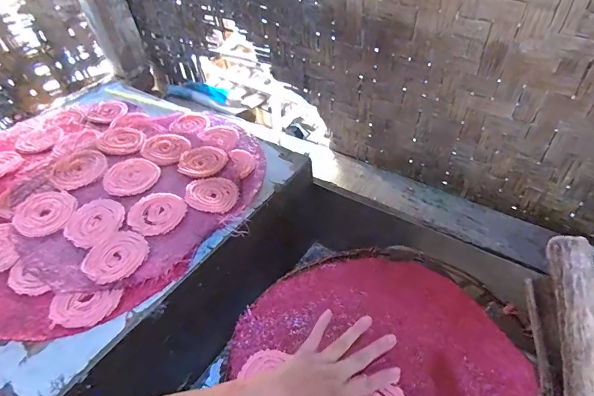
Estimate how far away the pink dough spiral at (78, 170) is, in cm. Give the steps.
Edges: (52, 182), (104, 155)
Actual size: about 10.2 cm
Apparent size = sqrt((104 - 52)^2 + (182 - 155)^2) = 59 px
Focal length: about 380 px
Distance = focal length * actual size / apparent size = 380 * 10.2 / 59 = 65.7 cm
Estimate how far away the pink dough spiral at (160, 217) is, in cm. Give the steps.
Edges: (127, 214), (185, 214)
Actual size: about 9.0 cm
Apparent size = 185 - 127 = 58 px
Distance = focal length * actual size / apparent size = 380 * 9.0 / 58 = 59.0 cm
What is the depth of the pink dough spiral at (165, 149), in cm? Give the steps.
Edges: (141, 148), (190, 148)
Actual size: about 9.3 cm
Apparent size = 190 - 141 = 49 px
Distance = focal length * actual size / apparent size = 380 * 9.3 / 49 = 72.1 cm
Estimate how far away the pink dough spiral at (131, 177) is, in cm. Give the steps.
Edges: (103, 185), (161, 170)
Actual size: about 10.1 cm
Apparent size = sqrt((161 - 103)^2 + (185 - 170)^2) = 60 px
Distance = focal length * actual size / apparent size = 380 * 10.1 / 60 = 64.0 cm
